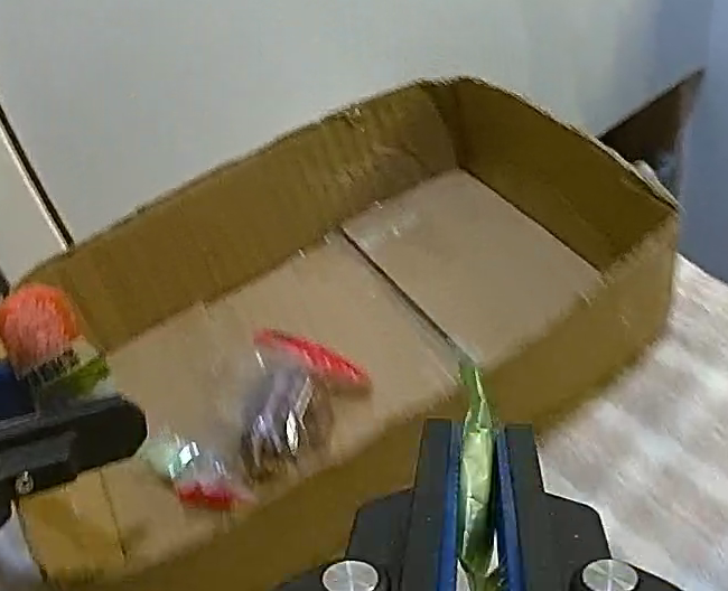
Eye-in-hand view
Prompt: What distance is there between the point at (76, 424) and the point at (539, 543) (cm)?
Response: 12.5 cm

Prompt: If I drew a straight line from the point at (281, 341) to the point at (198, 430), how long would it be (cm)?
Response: 5.3 cm

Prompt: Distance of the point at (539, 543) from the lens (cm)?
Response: 8.6 cm

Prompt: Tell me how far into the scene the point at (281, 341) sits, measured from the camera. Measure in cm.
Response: 29.0 cm

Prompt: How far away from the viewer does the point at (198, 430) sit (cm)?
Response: 28.6 cm

